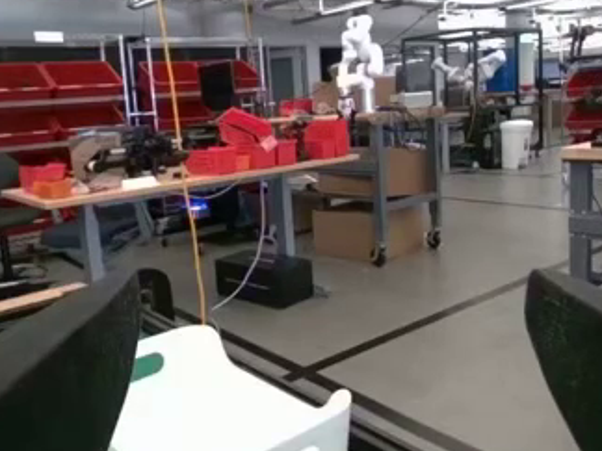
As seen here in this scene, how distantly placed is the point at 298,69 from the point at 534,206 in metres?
2.31

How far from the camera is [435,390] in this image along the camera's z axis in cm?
230.1

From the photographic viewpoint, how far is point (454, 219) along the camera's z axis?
16.009 feet

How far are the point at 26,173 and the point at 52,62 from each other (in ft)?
6.07

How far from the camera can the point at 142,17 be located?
16.235 feet

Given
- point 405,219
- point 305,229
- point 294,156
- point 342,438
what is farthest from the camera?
point 305,229

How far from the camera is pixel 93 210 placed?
283.0 centimetres

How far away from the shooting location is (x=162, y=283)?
847 millimetres

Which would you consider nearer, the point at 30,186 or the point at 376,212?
the point at 30,186

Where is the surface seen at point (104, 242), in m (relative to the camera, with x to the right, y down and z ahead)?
(-1.120, 0.093, 3.388)

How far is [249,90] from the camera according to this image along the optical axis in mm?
4792

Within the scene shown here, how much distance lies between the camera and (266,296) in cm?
331.9

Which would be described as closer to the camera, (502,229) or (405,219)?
(405,219)

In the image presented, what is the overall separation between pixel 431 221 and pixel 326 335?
1.67 meters

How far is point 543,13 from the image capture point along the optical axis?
5193mm

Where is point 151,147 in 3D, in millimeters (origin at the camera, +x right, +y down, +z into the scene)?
(-726, -379, 2867)

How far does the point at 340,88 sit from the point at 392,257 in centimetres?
115.0

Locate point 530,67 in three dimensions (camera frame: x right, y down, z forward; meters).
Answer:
(1.979, -1.371, 5.214)

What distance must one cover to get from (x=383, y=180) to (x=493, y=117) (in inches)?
84.28

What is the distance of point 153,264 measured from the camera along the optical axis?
156.29 inches

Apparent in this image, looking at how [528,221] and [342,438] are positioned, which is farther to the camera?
[528,221]

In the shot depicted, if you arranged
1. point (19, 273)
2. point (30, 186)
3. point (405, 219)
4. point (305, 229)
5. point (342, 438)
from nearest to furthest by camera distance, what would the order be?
point (342, 438), point (30, 186), point (19, 273), point (405, 219), point (305, 229)

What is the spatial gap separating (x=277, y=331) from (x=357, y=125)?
140.3 cm
